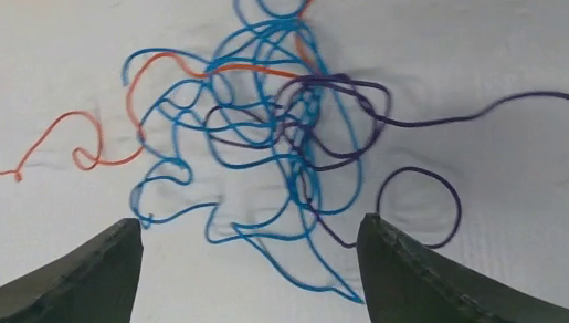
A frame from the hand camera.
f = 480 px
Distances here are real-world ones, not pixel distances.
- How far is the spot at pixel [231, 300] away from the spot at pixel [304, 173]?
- 92 mm
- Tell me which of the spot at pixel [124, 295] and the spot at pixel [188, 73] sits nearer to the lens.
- The spot at pixel [124, 295]
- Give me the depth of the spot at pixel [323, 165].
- 233 mm
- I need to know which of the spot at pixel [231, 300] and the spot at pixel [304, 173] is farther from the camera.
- The spot at pixel [231, 300]
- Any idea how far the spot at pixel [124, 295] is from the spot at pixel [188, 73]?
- 163 mm
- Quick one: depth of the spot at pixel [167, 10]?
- 264 mm
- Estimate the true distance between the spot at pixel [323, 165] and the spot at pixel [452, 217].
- 63 mm
